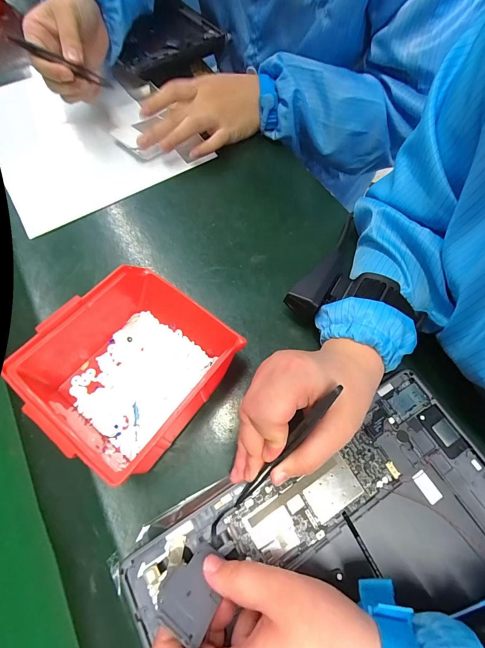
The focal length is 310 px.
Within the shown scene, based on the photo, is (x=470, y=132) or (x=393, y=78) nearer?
(x=470, y=132)

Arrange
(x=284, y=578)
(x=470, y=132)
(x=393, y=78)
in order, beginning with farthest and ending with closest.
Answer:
(x=393, y=78) → (x=470, y=132) → (x=284, y=578)

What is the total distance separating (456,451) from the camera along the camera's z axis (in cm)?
22.9

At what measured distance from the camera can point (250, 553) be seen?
0.678 ft

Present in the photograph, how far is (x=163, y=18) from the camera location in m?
0.459

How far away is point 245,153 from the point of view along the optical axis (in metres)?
0.389

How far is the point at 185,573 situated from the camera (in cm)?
18.6

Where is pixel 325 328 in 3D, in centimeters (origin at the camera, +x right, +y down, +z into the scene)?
(7.0, 0.3, 25.4)

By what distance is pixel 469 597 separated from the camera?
0.651 feet

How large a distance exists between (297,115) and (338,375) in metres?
0.343

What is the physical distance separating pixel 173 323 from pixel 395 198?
0.741 ft

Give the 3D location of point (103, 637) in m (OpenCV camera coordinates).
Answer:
(-0.091, 0.204, 0.204)

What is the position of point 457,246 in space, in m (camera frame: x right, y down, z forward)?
(0.150, -0.054, 0.210)

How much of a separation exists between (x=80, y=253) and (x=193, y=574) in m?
0.308

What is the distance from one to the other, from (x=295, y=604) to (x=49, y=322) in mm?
232

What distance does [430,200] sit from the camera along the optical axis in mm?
237

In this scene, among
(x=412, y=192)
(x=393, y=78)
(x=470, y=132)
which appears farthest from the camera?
(x=393, y=78)

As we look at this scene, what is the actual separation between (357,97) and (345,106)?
0.016 m

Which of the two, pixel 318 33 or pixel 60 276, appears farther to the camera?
pixel 318 33

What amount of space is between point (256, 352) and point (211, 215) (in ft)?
0.566

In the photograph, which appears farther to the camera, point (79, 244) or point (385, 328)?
point (79, 244)

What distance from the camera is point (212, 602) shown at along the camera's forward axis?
179mm

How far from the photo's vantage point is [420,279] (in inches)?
9.90
